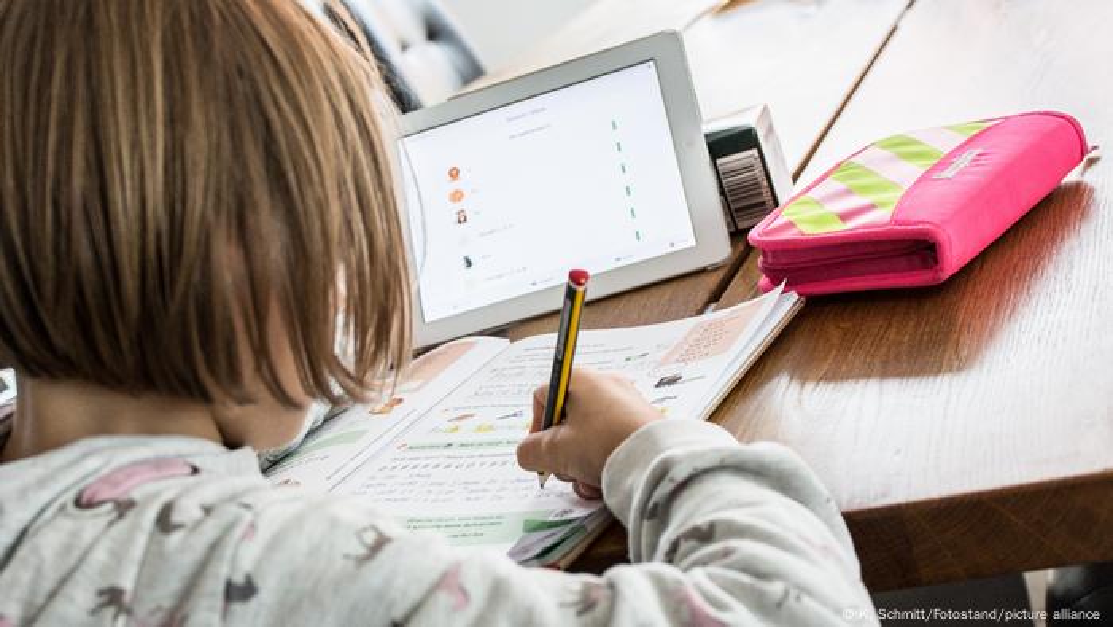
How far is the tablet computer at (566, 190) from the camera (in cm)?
115.0
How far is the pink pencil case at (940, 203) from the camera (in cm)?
95.3
